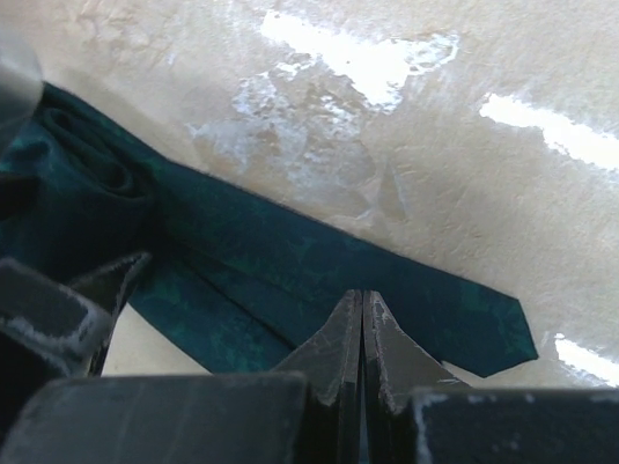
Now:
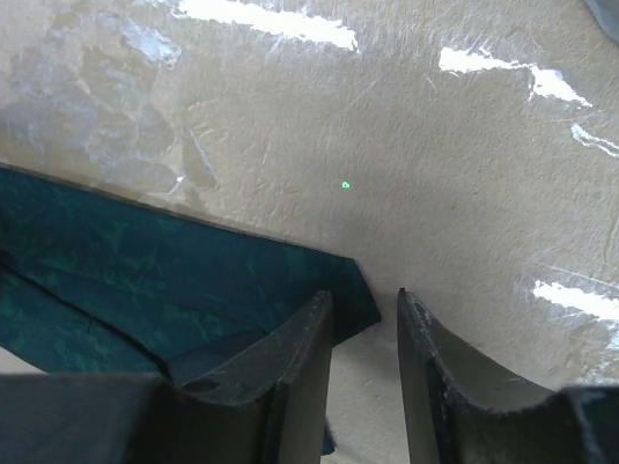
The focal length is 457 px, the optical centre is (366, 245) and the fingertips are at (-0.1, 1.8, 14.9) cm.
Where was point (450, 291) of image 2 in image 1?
[606, 344]
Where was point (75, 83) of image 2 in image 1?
[293, 111]
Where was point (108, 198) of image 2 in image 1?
[295, 214]
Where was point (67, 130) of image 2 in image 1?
[273, 148]
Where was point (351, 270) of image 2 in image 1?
[517, 311]
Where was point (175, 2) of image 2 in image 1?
[407, 60]
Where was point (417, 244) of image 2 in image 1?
[583, 300]
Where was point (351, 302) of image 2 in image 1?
[512, 339]
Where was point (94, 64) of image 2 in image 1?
[316, 98]
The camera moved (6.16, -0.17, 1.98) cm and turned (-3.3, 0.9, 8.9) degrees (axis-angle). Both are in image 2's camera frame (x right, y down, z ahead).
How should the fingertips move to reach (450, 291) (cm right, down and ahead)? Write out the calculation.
In image 1: (606, 344)
Lens distortion: small
With the camera's turn undone = (606, 344) rotated by (3.3, -0.9, -8.9) degrees = (605, 279)
Parallax in x = 605 - 450 = 155 px
Pixels from centre = 605 - 366 = 239 px
Depth = (focal length * move right - pixels from centre * move ahead) / parallax = (457 * 6.16 - 239 * 1.98) / 155 = (2815.12 - 473.22) / 155 = 2341.9 / 155 = 15.1 cm
Right of the camera = (x - centre x) * depth / focal length = (450 - 366) * 15.1 / 457 = 2.8 cm
Down from the camera = (y - centre y) * depth / focal length = (291 - 245) * 15.1 / 457 = 1.5 cm
Offset = (right, down, depth) - fingertips = (2.8, 1.5, 15.1) - (-0.1, 1.8, 14.9) = (2.9, -0.3, 0.2) cm
Between the fingers? maybe
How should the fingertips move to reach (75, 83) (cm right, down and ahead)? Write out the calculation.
In image 1: (293, 111)
Lens distortion: small
With the camera's turn undone = (293, 111) rotated by (3.3, -0.9, -8.9) degrees = (262, 95)
Parallax in x = 262 - 75 = 187 px
Pixels from centre = 262 - 366 = -104 px
Depth = (focal length * move right - pixels from centre * move ahead) / parallax = (457 * 6.16 - (-104) * 1.98) / 187 = (2815.12 - (-205.92)) / 187 = 3021.04 / 187 = 16.2 cm
Right of the camera ~ -10.5 cm
Down from the camera ~ -5.8 cm
Offset = (right, down, depth) - fingertips = (-10.5, -5.8, 16.2) - (-0.1, 1.8, 14.9) = (-10.4, -7.6, 1.3) cm
Between the fingers? no
